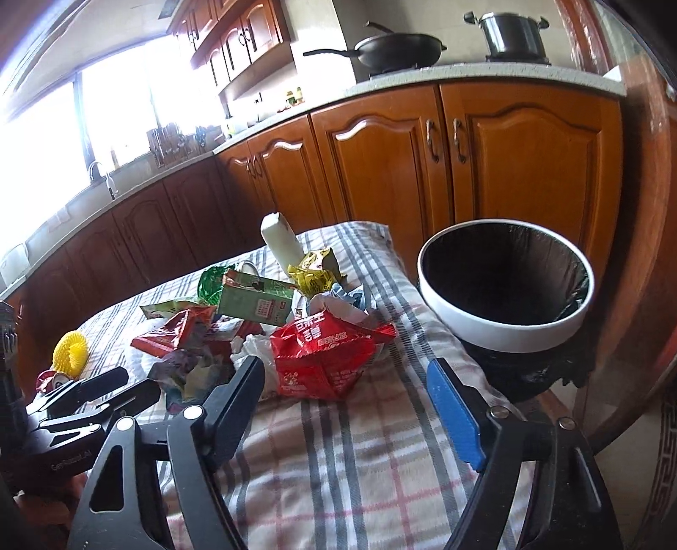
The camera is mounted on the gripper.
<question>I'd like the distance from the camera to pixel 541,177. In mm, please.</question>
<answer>424 mm</answer>
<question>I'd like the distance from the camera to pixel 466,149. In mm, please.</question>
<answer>514 mm</answer>
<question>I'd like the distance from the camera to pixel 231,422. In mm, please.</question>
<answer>76 mm</answer>
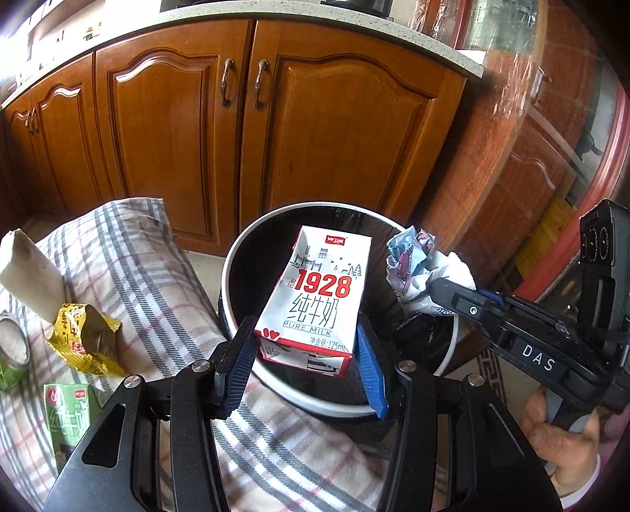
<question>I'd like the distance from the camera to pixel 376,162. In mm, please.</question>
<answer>509 mm</answer>
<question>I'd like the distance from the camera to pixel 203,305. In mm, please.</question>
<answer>185 mm</answer>
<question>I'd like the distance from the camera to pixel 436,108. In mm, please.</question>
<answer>389 mm</answer>
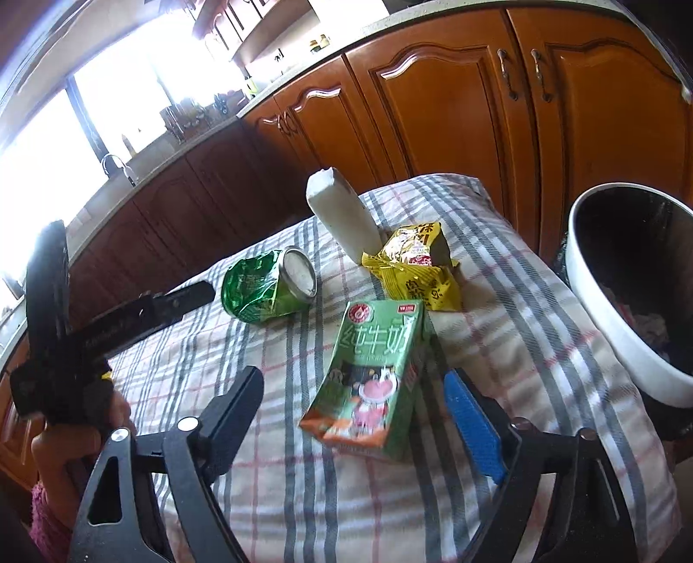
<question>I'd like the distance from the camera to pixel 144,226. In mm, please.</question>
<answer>1020 mm</answer>
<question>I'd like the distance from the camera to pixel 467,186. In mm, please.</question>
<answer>298 mm</answer>
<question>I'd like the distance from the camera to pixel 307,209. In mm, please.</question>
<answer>1376 mm</answer>
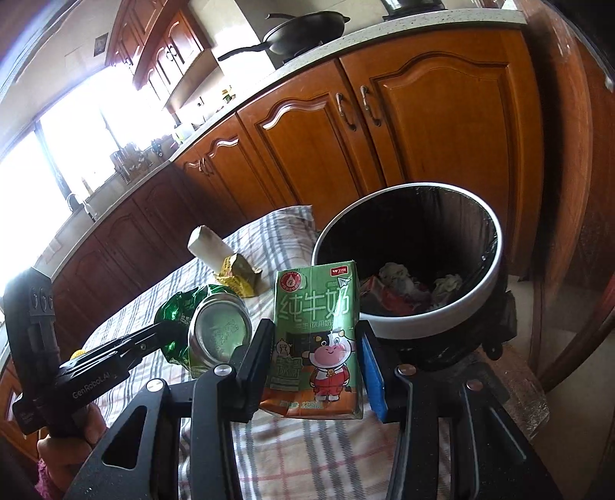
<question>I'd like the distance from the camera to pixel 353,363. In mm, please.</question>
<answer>99 mm</answer>
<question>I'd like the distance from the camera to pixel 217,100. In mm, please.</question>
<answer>1357 mm</answer>
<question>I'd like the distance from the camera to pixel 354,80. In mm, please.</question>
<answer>446 mm</answer>
